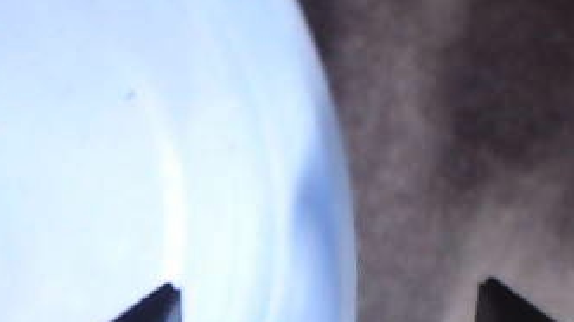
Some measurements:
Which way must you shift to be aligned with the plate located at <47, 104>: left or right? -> left
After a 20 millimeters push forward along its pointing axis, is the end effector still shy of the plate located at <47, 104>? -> Yes
